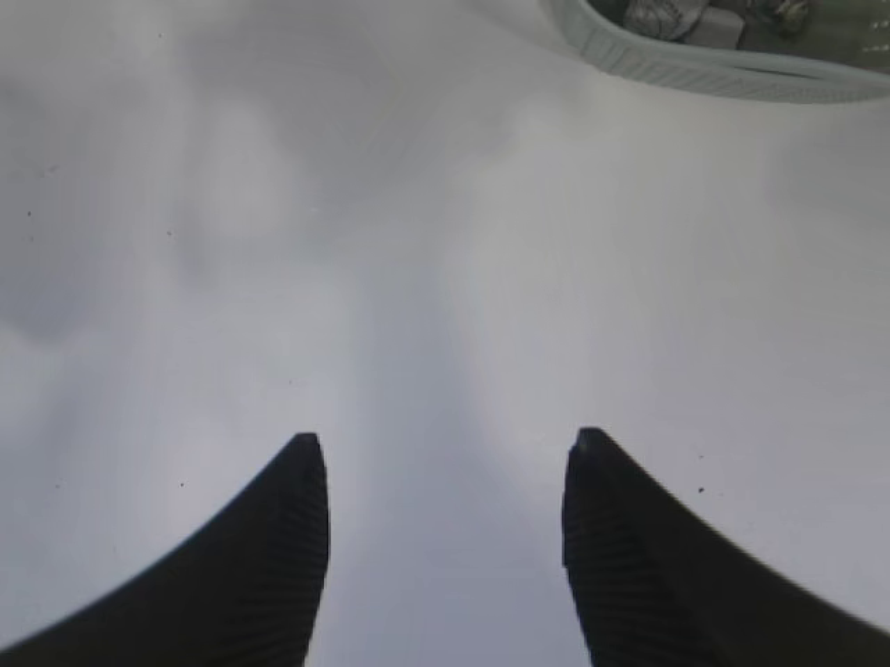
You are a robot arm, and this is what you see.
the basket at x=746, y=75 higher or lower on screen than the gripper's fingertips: higher
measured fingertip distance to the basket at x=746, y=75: 16.5 centimetres
